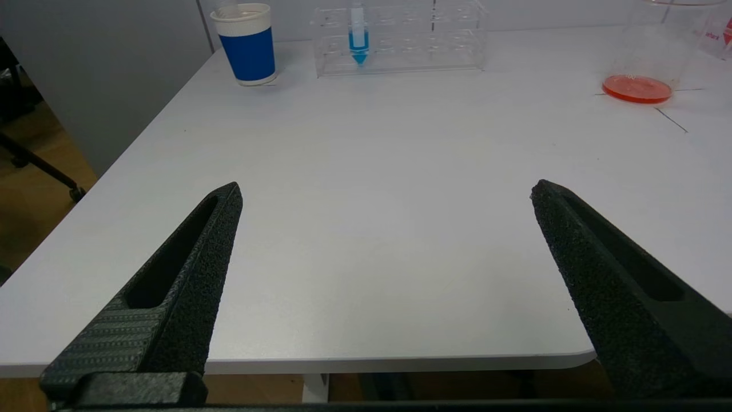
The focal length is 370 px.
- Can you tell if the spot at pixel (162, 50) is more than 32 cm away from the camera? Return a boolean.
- true
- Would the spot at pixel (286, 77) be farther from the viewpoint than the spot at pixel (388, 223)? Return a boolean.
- true
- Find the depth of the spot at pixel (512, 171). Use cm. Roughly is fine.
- approximately 34 cm
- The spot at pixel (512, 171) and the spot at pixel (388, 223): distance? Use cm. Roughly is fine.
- approximately 13 cm
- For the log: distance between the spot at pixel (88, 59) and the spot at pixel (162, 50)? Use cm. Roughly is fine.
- approximately 17 cm
